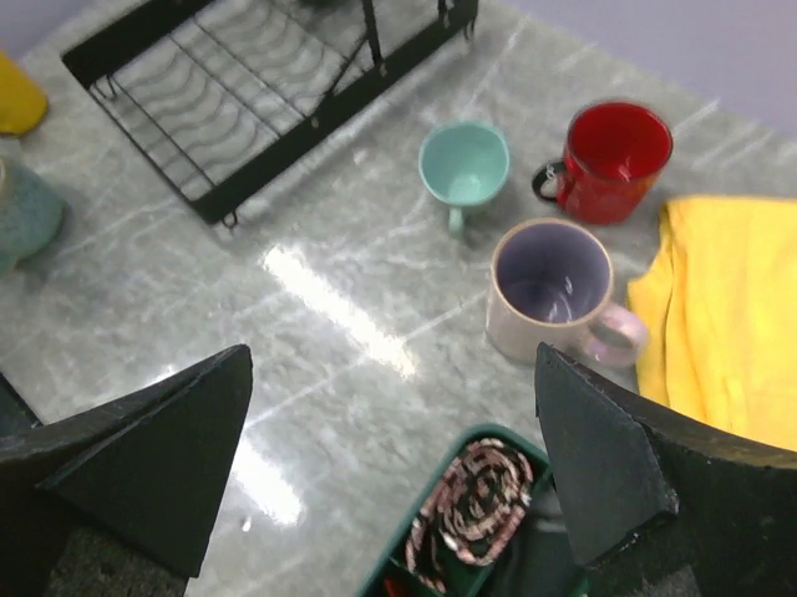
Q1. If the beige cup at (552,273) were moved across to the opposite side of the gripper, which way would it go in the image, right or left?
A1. left

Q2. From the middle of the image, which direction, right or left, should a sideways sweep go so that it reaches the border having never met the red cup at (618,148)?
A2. left

